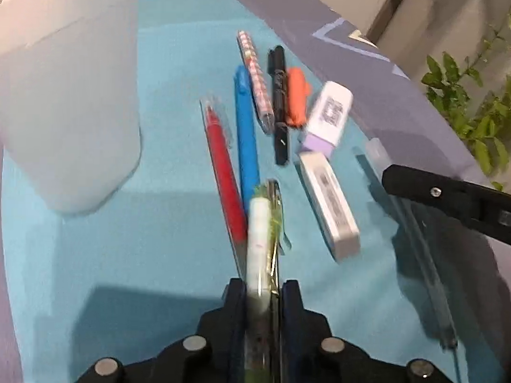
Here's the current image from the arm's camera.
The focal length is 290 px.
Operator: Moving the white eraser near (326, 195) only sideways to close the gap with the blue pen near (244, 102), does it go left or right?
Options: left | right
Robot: left
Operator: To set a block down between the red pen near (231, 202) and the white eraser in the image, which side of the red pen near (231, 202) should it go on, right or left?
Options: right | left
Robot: right
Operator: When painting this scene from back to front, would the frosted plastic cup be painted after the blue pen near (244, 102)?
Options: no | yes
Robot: yes
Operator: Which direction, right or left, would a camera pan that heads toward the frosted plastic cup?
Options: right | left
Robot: left
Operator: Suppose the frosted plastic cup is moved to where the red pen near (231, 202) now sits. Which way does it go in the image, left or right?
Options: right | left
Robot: right
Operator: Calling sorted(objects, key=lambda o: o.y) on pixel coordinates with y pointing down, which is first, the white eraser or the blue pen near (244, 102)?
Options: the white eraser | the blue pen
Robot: the blue pen
